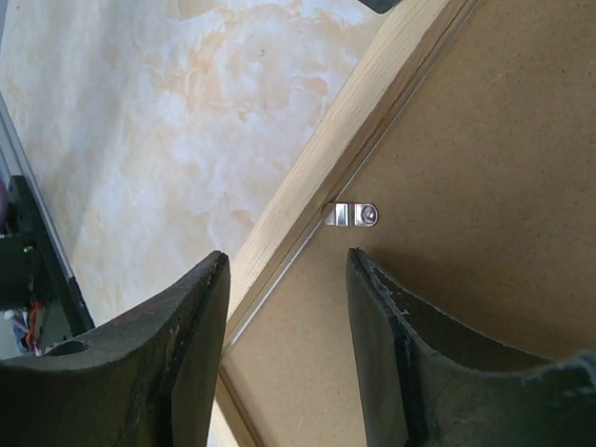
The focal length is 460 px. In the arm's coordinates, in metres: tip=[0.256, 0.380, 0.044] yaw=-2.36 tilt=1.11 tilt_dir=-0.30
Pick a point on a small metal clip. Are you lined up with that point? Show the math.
Small metal clip: pixel (344, 215)
Where the gripper would land if lowered straight down: (323, 257)
Gap right in the picture ≈ 0.011 m
Gap up in the picture ≈ 0.016 m
Picture right, in the arm's axes = (cos(yaw), sin(yaw)) = (cos(-2.36), sin(-2.36)) = (-0.710, -0.704)
Picture up, in the arm's axes = (-sin(yaw), cos(yaw)) = (0.704, -0.710)
Move = gap right × picture right + gap up × picture up = 0.011 × (-0.710, -0.704) + 0.016 × (0.704, -0.710) = (0.003, -0.019) m
Goal = tip + move = (0.256, 0.380) + (0.003, -0.019) = (0.259, 0.361) m
Distance to move = √(0.003² + (-0.019)²) = 0.019 m
Lined up (within 0.02 m)? 0.019 < 0.02, so yes
